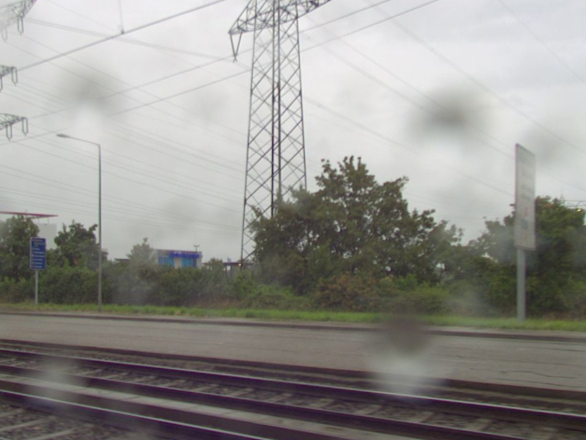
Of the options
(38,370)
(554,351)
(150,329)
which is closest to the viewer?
(38,370)

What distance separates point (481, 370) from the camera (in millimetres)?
11459

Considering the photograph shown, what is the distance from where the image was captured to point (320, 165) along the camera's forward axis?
126 feet

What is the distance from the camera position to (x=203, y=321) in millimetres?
28027

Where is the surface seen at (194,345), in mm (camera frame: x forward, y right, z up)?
(15672, -2416, -3011)

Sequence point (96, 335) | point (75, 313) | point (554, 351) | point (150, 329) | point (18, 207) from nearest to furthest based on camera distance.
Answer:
point (554, 351)
point (96, 335)
point (150, 329)
point (75, 313)
point (18, 207)

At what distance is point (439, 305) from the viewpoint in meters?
30.3

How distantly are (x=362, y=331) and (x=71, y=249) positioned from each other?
40.6m

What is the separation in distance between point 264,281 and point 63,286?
39.2ft

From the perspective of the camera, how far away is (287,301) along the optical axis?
32.6 metres

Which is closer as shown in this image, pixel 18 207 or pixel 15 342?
pixel 15 342

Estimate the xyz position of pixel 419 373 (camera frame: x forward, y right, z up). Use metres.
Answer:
(11.04, 2.10, -2.50)

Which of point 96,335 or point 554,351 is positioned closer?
point 554,351

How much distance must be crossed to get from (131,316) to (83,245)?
1127 inches

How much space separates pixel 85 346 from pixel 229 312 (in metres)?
18.0

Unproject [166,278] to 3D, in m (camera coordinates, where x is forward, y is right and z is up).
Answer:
(34.73, -6.94, -3.06)

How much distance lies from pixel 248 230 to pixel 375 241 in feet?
23.3

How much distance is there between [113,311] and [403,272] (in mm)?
16086

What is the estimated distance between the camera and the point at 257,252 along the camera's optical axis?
38.2m

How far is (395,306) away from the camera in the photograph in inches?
1213

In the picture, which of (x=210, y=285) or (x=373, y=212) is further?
(x=373, y=212)

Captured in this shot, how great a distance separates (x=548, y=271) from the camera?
29.0 m

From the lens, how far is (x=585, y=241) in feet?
97.0
